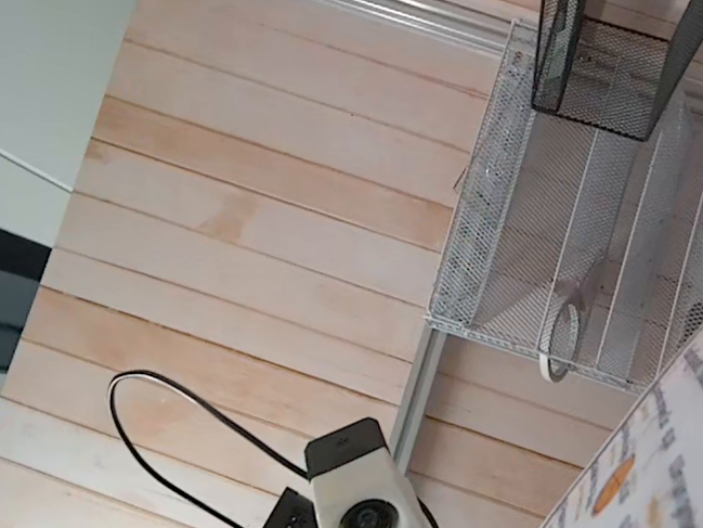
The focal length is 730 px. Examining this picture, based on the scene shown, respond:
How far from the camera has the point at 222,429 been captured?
95.7cm

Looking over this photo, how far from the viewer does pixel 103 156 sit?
1.055 m

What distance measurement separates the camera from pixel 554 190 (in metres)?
0.804

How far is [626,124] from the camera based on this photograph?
2.496 feet

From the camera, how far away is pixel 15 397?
1.022 m

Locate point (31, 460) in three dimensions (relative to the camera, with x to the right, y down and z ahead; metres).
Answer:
(-0.384, 0.233, 1.002)

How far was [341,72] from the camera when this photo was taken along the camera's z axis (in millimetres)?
998

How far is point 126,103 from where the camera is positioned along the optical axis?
1059 mm

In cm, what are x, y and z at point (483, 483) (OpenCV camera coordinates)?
(16.4, 25.1, 86.7)

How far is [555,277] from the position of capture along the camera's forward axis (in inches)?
31.15

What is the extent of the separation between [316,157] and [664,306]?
0.479m

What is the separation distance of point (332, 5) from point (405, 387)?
1.583 feet

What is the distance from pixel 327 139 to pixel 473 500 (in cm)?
47.1

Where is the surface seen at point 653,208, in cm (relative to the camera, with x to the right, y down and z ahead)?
(34.1, -5.9, 77.2)

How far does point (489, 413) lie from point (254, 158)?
435 mm

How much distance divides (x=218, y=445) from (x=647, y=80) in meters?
0.657

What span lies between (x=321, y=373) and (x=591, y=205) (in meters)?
0.391

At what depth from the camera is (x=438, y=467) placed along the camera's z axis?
88.3 centimetres
